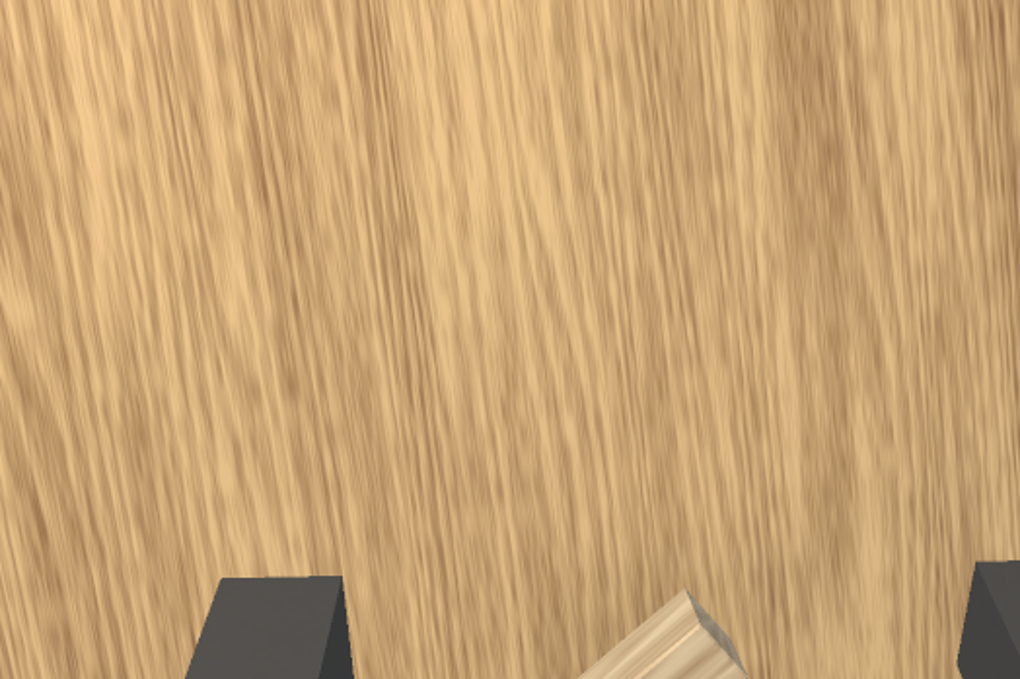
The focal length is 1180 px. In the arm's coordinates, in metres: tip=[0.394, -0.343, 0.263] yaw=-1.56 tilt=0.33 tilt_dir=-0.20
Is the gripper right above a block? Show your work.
Block: pixel (664, 664)
Going straight down, the gripper lands at: (529, 242)
Gap right in the picture ≈ 0.042 m
Gap up in the picture ≈ -0.141 m
Picture right, in the arm's axes = (cos(yaw), sin(yaw)) = (cos(-1.56), sin(-1.56)) = (0.011, -1.000)
Picture up, in the arm's axes = (-sin(yaw), cos(yaw)) = (1.000, 0.011)
Move = gap right × picture right + gap up × picture up = 0.042 × (0.011, -1.000) + (-0.141) × (1.000, 0.011) = (-0.141, -0.044) m
New position = tip + move = (0.394, -0.343) + (-0.141, -0.044) = (0.253, -0.387) m
Length of the move = √((-0.141)² + (-0.044)²) = 0.148 m
Lined up (within 0.02 m)? 0.148 ≥ 0.02, so no
